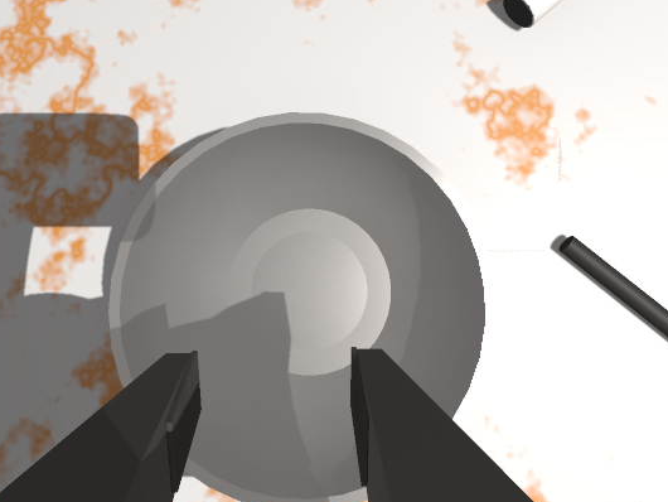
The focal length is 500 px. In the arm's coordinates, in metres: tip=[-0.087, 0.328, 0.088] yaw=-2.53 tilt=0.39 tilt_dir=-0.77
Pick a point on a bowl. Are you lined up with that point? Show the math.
Bowl: pixel (299, 289)
Spot straight below the gripper: (298, 334)
Gap right in the picture ≈ 0.000 m
Gap up in the picture ≈ 0.015 m
Picture right, in the arm's axes = (cos(yaw), sin(yaw)) = (cos(-2.53), sin(-2.53)) = (-0.819, -0.574)
Picture up, in the arm's axes = (-sin(yaw), cos(yaw)) = (0.574, -0.819)
Move = gap right · picture right + gap up · picture up = 0.000 · (-0.819, -0.574) + 0.015 · (0.574, -0.819) = (0.009, -0.012) m
Goal = tip + move = (-0.087, 0.328) + (0.009, -0.012) = (-0.078, 0.316) m
Length of the move = √(0.009² + (-0.012)²) = 0.015 m
Lined up (within 0.02 m)? 0.015 < 0.02, so yes
